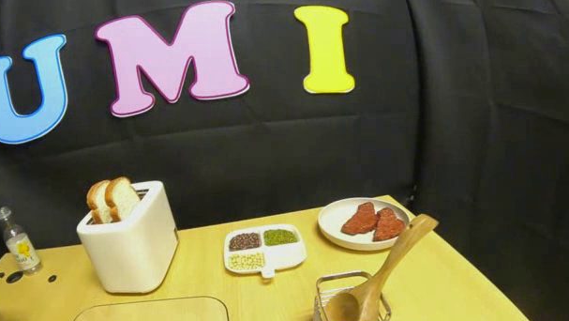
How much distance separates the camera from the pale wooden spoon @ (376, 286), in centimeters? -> approx. 30.4 centimeters
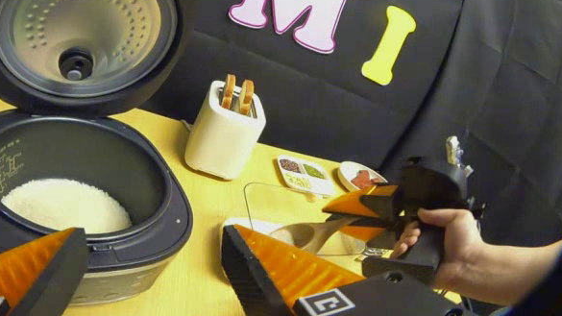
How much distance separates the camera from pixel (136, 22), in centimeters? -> approx. 27.6 centimeters
